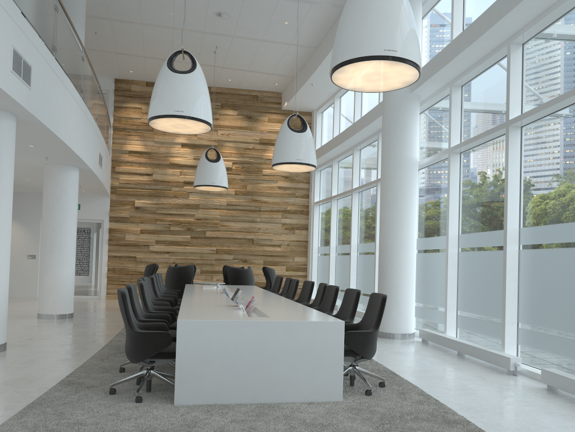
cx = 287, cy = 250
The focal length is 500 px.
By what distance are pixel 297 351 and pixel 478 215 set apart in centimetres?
432

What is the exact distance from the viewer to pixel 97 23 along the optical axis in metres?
11.6

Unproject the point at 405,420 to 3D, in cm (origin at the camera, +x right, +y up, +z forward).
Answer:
(95, -137, 403)

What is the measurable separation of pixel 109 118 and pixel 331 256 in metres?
7.42

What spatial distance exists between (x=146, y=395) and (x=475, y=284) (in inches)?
201

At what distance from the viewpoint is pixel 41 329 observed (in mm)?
8448

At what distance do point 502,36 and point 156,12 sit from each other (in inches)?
302

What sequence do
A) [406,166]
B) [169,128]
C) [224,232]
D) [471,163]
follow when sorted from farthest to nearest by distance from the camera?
[224,232], [406,166], [471,163], [169,128]

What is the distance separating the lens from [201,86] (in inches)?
262

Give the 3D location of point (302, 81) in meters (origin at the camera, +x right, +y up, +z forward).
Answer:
(0.43, 4.67, 13.77)

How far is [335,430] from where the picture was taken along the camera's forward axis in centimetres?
374

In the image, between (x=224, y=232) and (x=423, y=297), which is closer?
(x=423, y=297)

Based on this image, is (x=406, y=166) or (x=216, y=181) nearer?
(x=406, y=166)

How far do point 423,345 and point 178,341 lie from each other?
4.92 metres

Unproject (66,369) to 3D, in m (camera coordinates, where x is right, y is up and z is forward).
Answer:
(-2.45, -1.32, 5.53)

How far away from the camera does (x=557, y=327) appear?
18.6 feet

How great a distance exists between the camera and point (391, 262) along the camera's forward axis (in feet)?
28.4

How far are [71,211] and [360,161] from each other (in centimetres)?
692

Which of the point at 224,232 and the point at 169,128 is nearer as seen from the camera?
the point at 169,128

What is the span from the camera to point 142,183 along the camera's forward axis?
15.2 metres

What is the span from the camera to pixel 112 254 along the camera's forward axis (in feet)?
49.4

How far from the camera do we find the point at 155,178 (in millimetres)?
15263

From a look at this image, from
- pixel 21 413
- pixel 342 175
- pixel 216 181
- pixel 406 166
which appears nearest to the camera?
pixel 21 413
